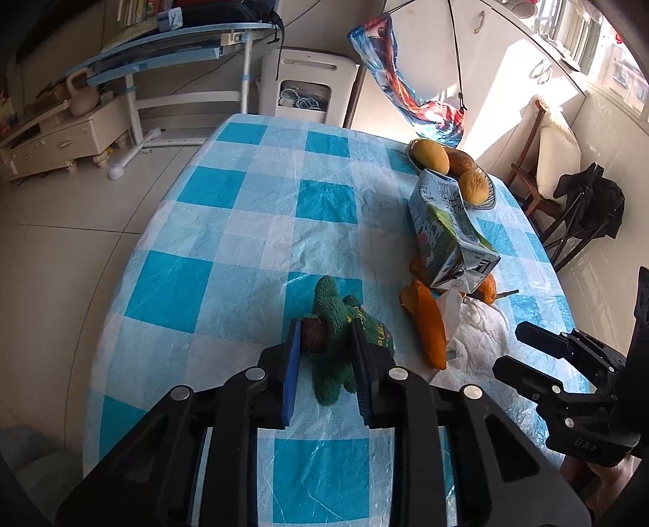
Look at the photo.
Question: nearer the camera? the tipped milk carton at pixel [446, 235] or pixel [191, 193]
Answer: tipped milk carton at pixel [446, 235]

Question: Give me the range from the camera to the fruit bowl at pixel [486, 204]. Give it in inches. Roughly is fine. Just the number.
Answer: 11

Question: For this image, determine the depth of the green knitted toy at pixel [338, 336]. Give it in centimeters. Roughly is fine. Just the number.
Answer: 12

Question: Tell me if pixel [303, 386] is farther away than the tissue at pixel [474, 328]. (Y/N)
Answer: N

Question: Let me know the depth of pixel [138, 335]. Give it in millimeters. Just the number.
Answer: 124

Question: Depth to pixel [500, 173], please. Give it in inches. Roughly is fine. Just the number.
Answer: 41

